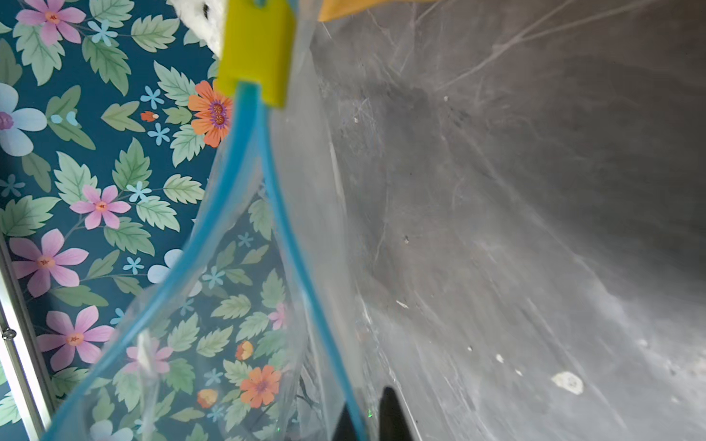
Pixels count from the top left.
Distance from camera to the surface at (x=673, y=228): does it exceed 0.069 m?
Yep.

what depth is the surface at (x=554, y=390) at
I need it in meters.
Roughly 0.137 m.

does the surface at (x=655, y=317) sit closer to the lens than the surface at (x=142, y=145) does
Yep.

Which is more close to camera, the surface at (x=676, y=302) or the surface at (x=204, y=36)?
The surface at (x=676, y=302).

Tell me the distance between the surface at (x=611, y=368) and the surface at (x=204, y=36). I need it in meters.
Roughly 0.364 m.

